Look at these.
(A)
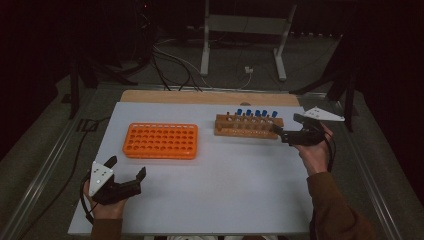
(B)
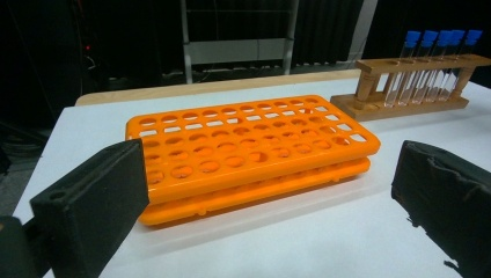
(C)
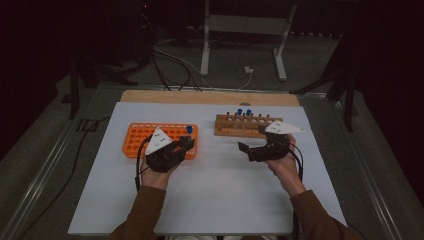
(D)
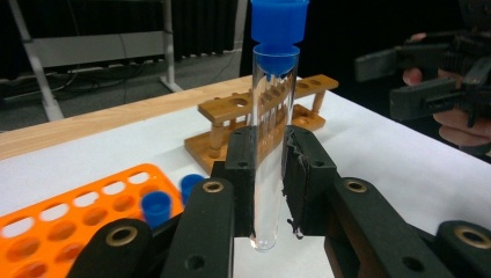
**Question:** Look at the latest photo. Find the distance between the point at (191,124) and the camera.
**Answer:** Roughly 40.6 centimeters from the viewpoint.

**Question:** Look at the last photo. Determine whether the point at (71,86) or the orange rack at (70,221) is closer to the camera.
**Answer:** It's the orange rack at (70,221).

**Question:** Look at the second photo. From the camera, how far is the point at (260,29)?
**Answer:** The point at (260,29) sits about 215.0 centimeters away.

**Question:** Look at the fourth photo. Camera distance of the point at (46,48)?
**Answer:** Approximately 132.4 centimeters.

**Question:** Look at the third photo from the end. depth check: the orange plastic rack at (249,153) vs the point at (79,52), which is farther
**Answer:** Farther: the point at (79,52)

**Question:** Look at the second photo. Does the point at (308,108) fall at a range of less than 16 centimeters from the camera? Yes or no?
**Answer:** No

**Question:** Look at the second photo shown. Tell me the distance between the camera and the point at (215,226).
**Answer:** It's 22.1 centimeters away.

